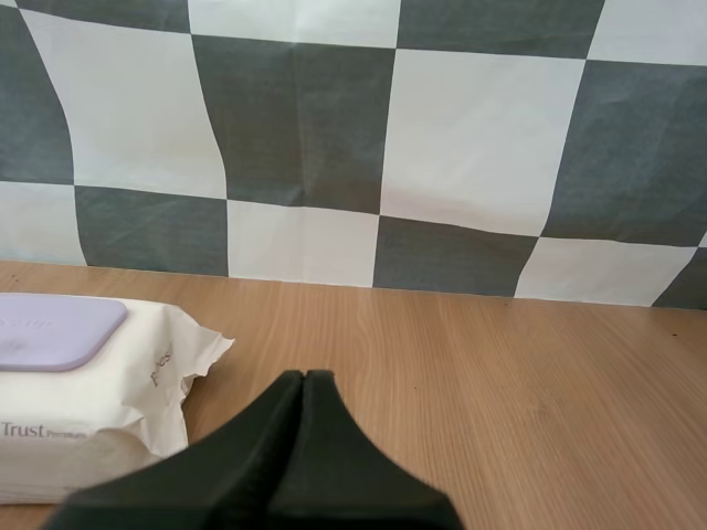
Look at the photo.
Between the spot at (589,193) and the spot at (523,446), the greater distance from the camera belongs to the spot at (589,193).
Between the spot at (133,60) and the spot at (486,431), the greater distance from the camera belongs to the spot at (133,60).
Between the spot at (101,257) and the spot at (233,87), the greater distance from the camera belongs to the spot at (101,257).
The spot at (133,60) and the spot at (589,193) are 41.5 cm apart.
The camera sees the spot at (86,117) at a depth of 39.0 cm.
